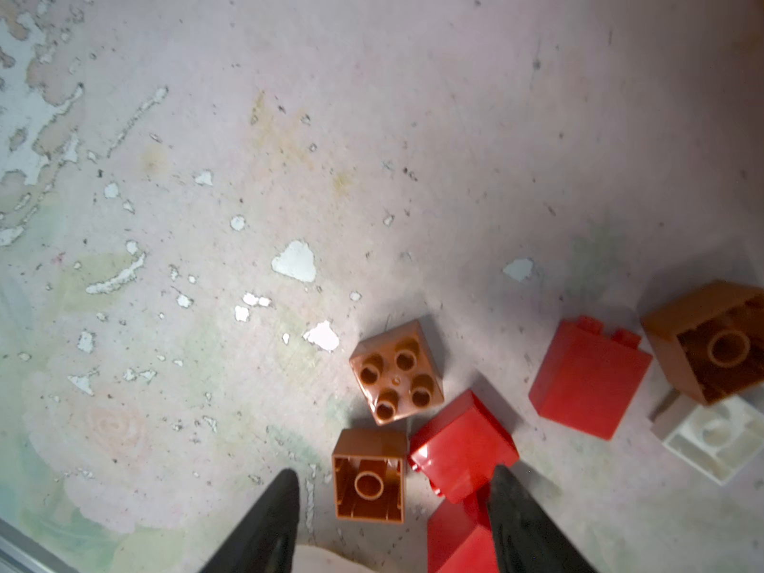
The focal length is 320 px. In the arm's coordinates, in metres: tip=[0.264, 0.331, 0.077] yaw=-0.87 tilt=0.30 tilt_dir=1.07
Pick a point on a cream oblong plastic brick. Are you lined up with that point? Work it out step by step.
Cream oblong plastic brick: at (716, 436)
Spot straight below the gripper: (397, 405)
Offset right in the picture ≈ 0.134 m
Offset up in the picture ≈ -0.011 m
Picture right, in the arm's axes = (cos(yaw), sin(yaw)) = (cos(-0.87), sin(-0.87)) = (0.645, -0.764)
Picture up, in the arm's axes = (-sin(yaw), cos(yaw)) = (0.764, 0.645)
Move = offset right · picture right + offset up · picture up = 0.134 · (0.645, -0.764) + (-0.011) · (0.764, 0.645) = (0.078, -0.109) m
New position = tip + move = (0.264, 0.331) + (0.078, -0.109) = (0.342, 0.222) m
Distance to move = √(0.078² + (-0.109)²) = 0.134 m
Lined up (within 0.02 m)? 0.134 ≥ 0.02, so no
